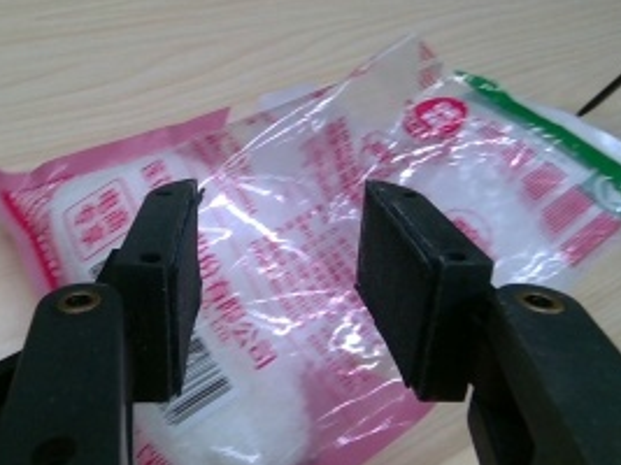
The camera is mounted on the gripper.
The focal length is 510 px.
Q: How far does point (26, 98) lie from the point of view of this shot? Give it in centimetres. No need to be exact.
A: 23 centimetres.
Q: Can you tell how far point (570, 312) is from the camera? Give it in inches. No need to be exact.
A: Close to 3 inches.
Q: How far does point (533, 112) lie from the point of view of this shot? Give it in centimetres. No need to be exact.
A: I'd say 21 centimetres.
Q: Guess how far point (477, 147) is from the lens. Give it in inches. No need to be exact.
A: It's roughly 8 inches from the lens.
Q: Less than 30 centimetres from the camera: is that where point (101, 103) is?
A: yes
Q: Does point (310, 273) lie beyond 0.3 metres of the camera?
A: no
